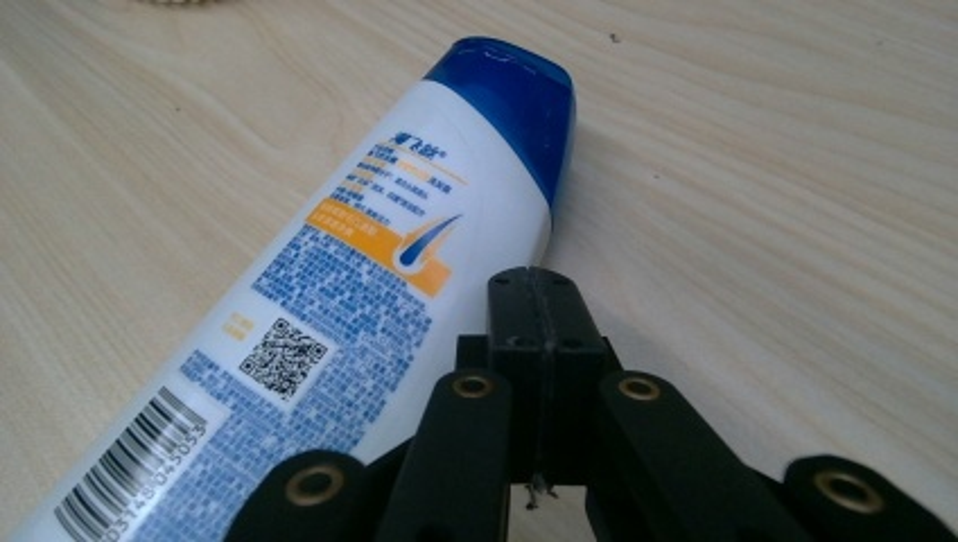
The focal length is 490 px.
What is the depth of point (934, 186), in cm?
13.9
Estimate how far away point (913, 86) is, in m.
0.155
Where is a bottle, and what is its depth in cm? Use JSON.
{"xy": [301, 373], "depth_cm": 9.4}
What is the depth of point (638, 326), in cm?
12.8
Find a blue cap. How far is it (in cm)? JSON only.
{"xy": [514, 84], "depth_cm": 12.4}
